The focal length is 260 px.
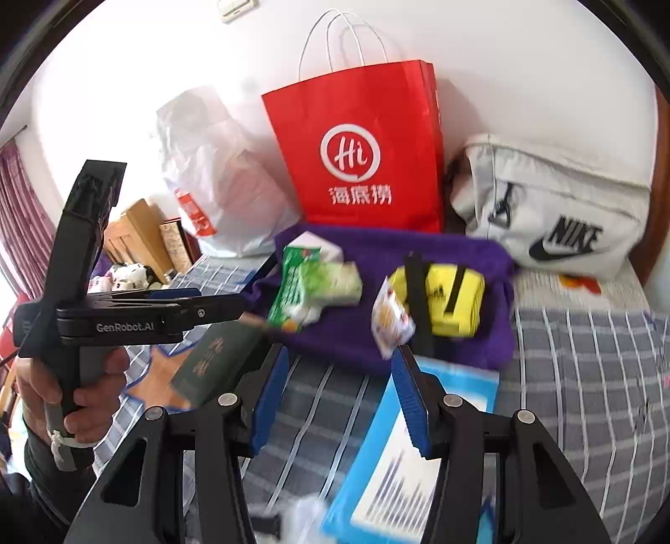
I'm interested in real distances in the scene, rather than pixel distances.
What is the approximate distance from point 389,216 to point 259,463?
0.356m

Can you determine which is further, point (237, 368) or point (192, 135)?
point (192, 135)

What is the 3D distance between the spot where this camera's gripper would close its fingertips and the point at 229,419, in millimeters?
72

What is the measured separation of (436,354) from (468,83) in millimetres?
392

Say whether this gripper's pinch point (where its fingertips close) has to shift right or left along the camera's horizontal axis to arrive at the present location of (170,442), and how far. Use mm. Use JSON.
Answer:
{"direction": "left", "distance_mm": 53}

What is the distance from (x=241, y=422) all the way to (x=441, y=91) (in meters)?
0.453

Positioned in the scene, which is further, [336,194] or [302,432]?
[336,194]

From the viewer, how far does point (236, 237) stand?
41.8 centimetres

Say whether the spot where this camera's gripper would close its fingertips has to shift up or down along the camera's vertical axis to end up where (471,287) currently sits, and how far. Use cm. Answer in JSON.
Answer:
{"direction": "up", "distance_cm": 3.4}

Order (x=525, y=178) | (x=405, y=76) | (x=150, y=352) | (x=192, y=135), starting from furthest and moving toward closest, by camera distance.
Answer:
(x=150, y=352), (x=192, y=135), (x=525, y=178), (x=405, y=76)

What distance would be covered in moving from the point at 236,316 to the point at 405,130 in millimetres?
277

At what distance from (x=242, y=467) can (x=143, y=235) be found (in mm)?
893

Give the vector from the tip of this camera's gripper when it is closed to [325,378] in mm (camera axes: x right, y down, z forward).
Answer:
(-17, 64, 136)

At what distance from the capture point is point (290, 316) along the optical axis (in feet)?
1.039

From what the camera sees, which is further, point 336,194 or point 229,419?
point 336,194

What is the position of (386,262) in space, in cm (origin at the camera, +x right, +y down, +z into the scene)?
(6.6, -3.2, 36.5)

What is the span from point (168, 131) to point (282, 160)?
0.250m

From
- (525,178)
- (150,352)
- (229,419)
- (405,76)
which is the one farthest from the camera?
(150,352)

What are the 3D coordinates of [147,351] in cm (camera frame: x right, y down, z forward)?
(-33.5, 11.5, 34.4)

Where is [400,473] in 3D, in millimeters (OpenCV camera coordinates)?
(41, 127, 135)

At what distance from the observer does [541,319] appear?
24.1 cm

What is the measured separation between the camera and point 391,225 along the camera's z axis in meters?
0.374

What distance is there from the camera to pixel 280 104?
0.952 feet

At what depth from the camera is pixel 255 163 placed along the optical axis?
0.412m

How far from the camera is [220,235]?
41.0 centimetres

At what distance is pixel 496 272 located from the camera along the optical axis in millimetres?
269

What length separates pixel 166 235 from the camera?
779 millimetres
